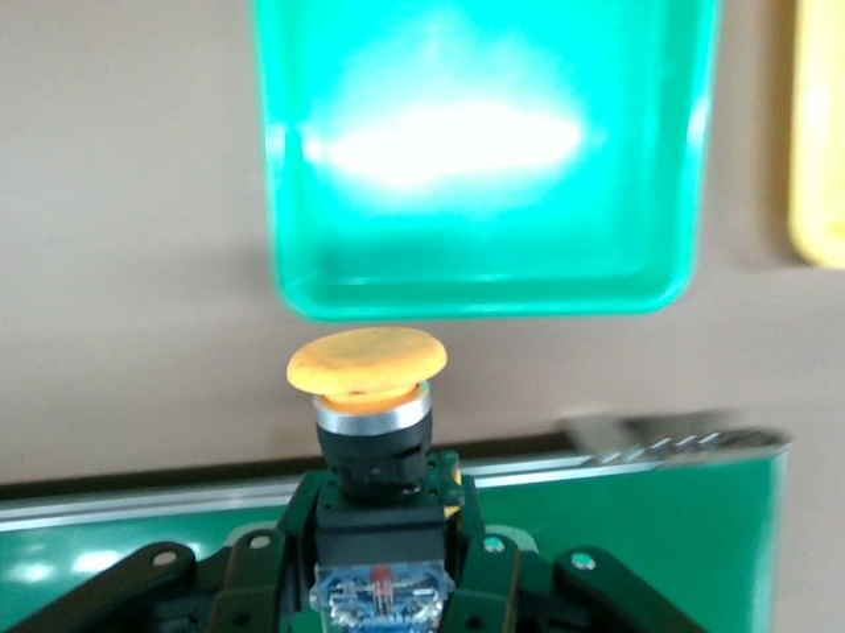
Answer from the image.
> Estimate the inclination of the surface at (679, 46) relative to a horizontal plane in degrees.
57 deg
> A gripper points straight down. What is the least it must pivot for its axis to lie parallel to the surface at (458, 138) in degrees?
90 deg
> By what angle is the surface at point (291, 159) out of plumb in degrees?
27 deg
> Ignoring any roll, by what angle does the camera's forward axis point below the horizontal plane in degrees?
77 deg
